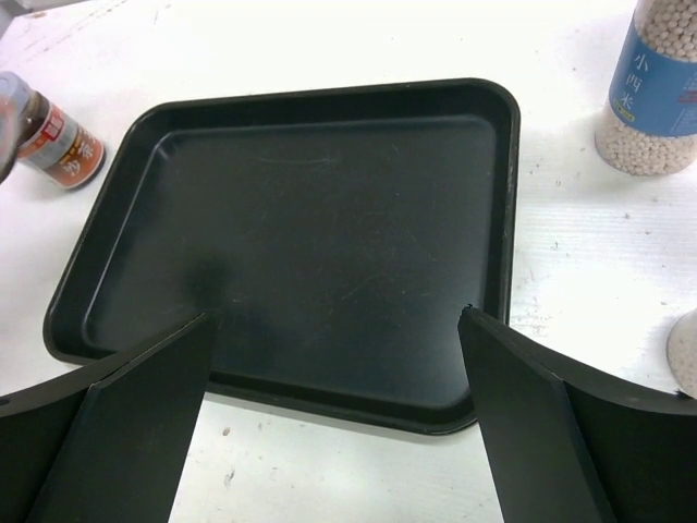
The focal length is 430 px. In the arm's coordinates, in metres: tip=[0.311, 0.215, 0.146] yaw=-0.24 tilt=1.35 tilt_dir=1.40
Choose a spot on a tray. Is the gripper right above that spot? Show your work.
Tray: at (327, 218)
Where the gripper would land: (407, 386)
Gap right in the picture ≈ -0.051 m
Gap up in the picture ≈ 0.125 m
Picture right, in the arm's axes = (cos(yaw), sin(yaw)) = (cos(-0.24), sin(-0.24)) = (0.971, -0.238)
Picture up, in the arm's axes = (-sin(yaw), cos(yaw)) = (0.238, 0.971)
Move = gap right * picture right + gap up * picture up = -0.051 * (0.971, -0.238) + 0.125 * (0.238, 0.971) = (-0.020, 0.134) m
New position = tip + move = (0.311, 0.215) + (-0.020, 0.134) = (0.291, 0.349) m
Length of the move = sqrt((-0.020)^2 + 0.134^2) = 0.135 m
Lined up (within 0.02 m)? 0.135 >= 0.02, so no
